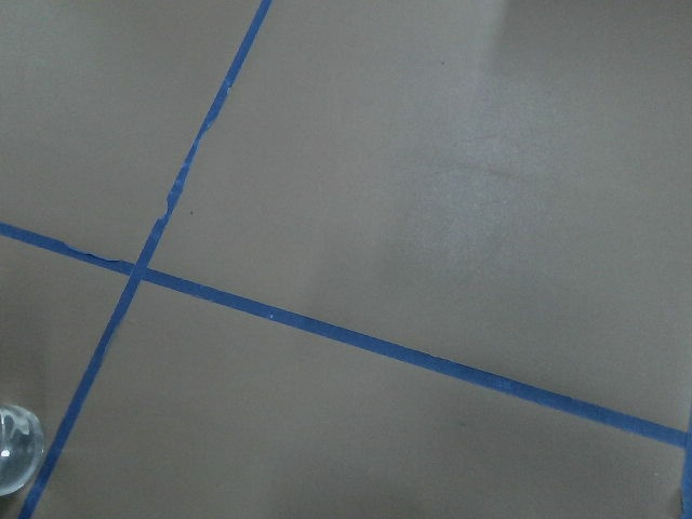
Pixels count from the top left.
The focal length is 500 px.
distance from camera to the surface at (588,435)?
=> 12.6 inches.
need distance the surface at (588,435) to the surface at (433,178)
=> 8.2 inches.
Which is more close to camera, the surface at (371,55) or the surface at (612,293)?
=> The surface at (612,293).
